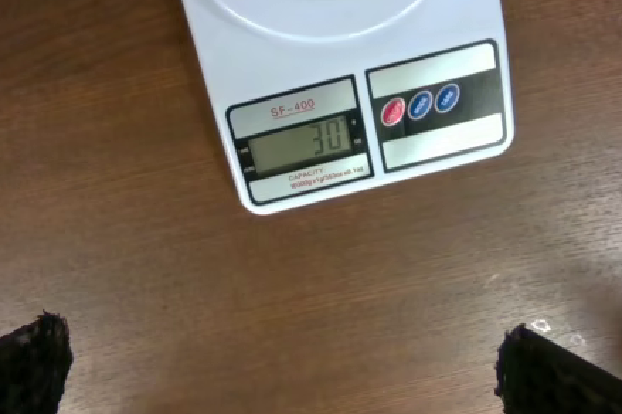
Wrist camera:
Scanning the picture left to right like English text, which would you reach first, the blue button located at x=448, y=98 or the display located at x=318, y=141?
the display
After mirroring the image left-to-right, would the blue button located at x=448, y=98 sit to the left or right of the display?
left
